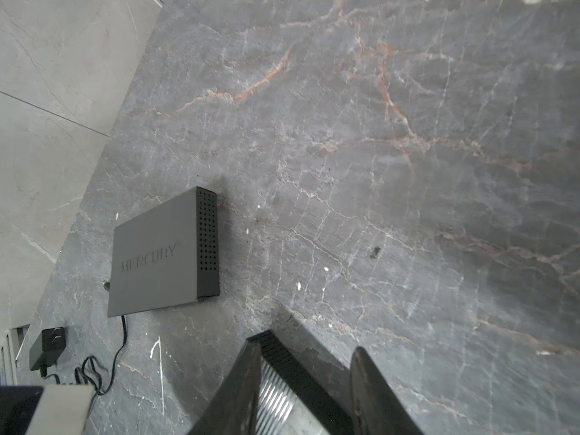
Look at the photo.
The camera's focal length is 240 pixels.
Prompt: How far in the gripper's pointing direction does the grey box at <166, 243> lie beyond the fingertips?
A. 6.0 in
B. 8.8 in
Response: A

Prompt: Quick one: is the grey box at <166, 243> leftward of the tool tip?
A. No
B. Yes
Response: B

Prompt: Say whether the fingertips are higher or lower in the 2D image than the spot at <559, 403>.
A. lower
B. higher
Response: B

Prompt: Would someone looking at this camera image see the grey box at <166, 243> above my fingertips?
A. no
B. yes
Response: B

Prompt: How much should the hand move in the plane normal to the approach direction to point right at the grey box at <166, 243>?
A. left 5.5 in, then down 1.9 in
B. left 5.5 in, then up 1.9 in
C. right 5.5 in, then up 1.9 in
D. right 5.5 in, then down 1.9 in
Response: A

